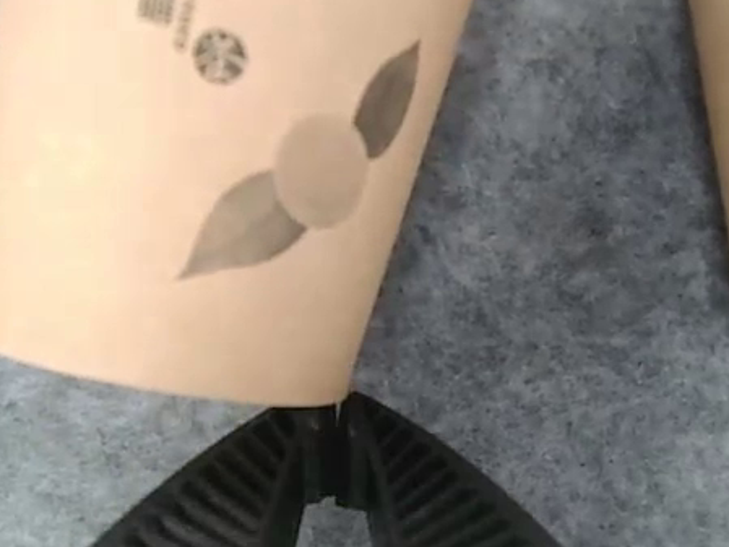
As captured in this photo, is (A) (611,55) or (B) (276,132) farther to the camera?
(A) (611,55)

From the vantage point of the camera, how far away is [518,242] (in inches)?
5.59

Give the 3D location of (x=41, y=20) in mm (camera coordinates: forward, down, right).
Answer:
(87, -29, -37)

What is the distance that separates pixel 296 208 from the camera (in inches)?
3.61

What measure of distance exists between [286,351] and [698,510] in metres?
0.09

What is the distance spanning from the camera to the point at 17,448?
0.439 ft

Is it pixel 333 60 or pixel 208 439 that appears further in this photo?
pixel 208 439

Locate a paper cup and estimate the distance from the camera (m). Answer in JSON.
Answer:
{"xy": [223, 145], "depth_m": 0.087}

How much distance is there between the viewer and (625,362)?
14.1 centimetres

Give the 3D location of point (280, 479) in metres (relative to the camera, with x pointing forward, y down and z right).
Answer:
(0.103, 0.029, -0.012)

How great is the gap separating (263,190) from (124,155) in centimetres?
1.7

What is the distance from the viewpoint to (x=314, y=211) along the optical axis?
0.09 metres

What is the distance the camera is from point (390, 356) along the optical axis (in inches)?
5.42

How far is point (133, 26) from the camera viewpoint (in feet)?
0.27

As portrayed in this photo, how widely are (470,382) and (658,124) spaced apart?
6.3 centimetres

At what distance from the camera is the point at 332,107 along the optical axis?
90mm

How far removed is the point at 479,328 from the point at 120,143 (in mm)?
78
